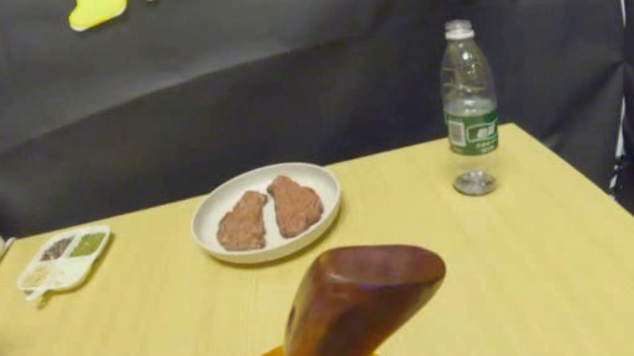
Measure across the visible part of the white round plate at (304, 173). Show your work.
True size ≈ 20.2 cm
Edges: (193, 238), (338, 190)
Apparent size = √((338 − 193)² + (238 − 190)²) = 153 px
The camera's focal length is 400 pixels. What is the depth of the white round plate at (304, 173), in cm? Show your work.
Distance from the camera = focal length × true size / apparent size = 400 × 20.2 / 153 = 52.8 cm
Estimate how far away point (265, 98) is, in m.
0.660
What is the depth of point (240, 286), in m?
0.415
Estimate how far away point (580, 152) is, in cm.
76.3
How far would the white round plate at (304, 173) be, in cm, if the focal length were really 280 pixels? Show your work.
Distance from the camera = focal length × true size / apparent size = 280 × 20.2 / 153 = 37.0 cm
